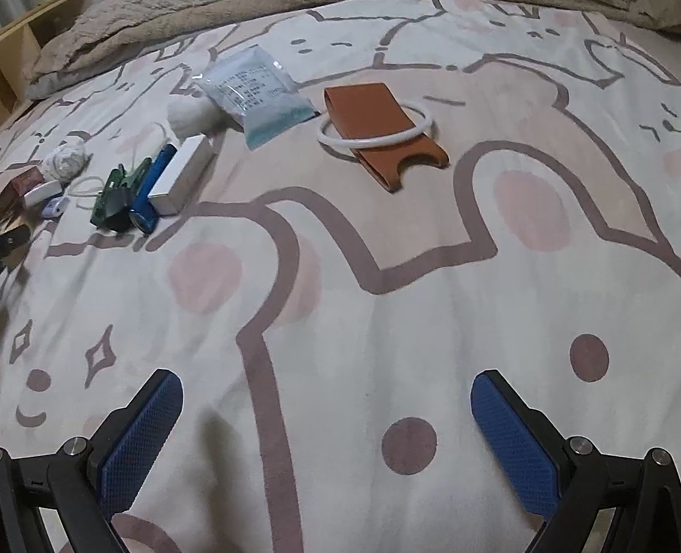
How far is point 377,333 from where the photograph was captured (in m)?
0.136

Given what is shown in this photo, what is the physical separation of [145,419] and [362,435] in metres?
0.073

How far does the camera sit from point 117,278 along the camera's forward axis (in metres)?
0.179

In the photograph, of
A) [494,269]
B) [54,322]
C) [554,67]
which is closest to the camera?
[494,269]

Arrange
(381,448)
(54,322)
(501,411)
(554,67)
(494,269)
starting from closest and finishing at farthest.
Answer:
(501,411)
(381,448)
(494,269)
(54,322)
(554,67)

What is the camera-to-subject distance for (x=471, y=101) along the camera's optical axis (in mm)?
226

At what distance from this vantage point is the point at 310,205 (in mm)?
188

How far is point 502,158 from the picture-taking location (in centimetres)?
18.5

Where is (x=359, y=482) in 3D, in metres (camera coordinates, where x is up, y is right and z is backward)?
(-0.071, 0.007, -0.103)

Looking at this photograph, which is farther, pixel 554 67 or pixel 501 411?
pixel 554 67

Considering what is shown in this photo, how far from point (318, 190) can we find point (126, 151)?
0.220 meters

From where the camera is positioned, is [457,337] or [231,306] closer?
[457,337]

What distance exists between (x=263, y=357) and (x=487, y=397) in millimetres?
88

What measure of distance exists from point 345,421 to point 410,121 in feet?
0.603

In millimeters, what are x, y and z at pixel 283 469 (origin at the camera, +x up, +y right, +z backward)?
(-70, -20, -109)

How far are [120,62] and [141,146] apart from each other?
583mm

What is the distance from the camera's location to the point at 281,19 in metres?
0.427

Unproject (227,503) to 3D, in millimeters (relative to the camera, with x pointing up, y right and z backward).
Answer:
(-85, -41, -102)

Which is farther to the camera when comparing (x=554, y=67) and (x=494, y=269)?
(x=554, y=67)

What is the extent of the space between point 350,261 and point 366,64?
23.8cm

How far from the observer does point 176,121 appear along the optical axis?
0.239 meters

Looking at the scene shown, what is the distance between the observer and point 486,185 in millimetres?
175

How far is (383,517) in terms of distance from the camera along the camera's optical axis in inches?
3.69
